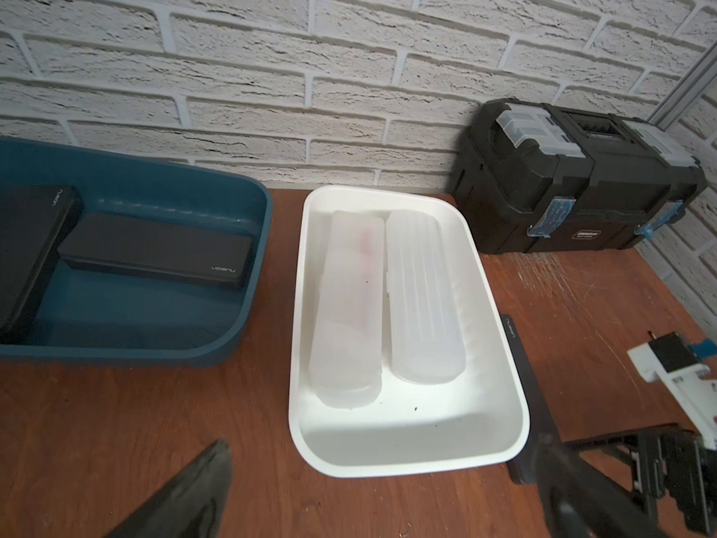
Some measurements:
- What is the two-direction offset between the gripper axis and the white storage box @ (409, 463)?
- It's 2.1 cm to the right and 17.6 cm down.
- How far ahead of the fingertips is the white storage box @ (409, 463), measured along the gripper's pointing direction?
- Still 10.9 cm.
